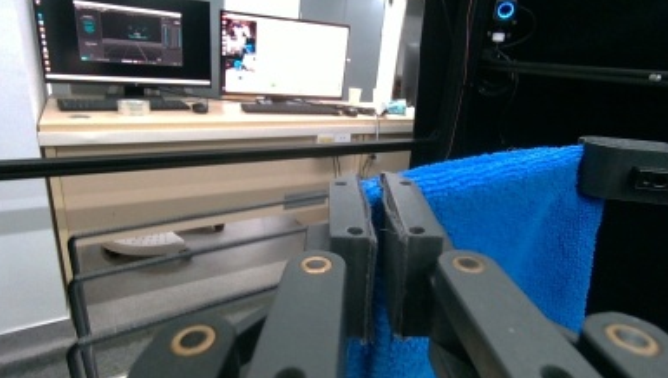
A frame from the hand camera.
Looking at pixel [327, 6] and the blue towel seen at [500, 228], the camera sits closer to the blue towel seen at [500, 228].
The scene depth at the wooden desk seen at [179, 139] is 1237 mm.
Checking pixel [334, 250] against pixel [512, 186], the farther from the camera turns out to be pixel [512, 186].
Measured from the camera, pixel [35, 364] is 1147 mm away.
The distance between the lens and pixel [557, 245] is 167 mm.
Along the camera's viewing axis, pixel [191, 304] is 1487 mm out.
The estimated depth of pixel [538, 56] from the camera is 1344 mm.
The 3D distance between the wooden desk seen at [179, 139] and the blue towel seen at [500, 228] comes to 1252 mm.
